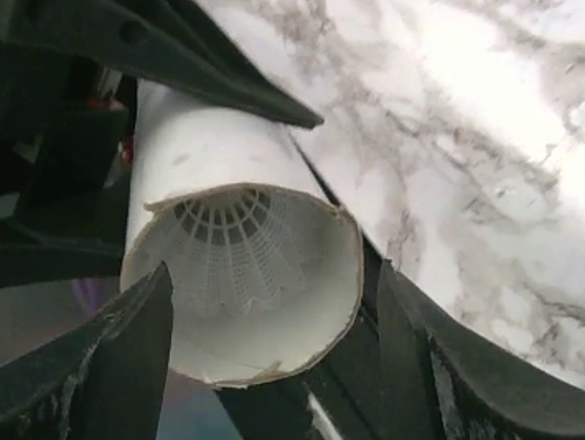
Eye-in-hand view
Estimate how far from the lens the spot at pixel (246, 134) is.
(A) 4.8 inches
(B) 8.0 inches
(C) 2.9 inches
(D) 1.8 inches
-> (B) 8.0 inches
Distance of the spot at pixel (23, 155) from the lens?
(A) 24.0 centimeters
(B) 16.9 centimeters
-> (A) 24.0 centimeters
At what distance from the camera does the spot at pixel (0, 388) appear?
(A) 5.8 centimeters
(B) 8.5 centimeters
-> (B) 8.5 centimeters
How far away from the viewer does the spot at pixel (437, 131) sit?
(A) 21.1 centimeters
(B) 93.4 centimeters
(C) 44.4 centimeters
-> (C) 44.4 centimeters
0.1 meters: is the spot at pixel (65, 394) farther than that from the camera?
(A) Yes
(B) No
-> (B) No
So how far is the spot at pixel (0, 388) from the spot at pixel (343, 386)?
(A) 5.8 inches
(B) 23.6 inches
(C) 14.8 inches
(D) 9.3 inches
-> (C) 14.8 inches
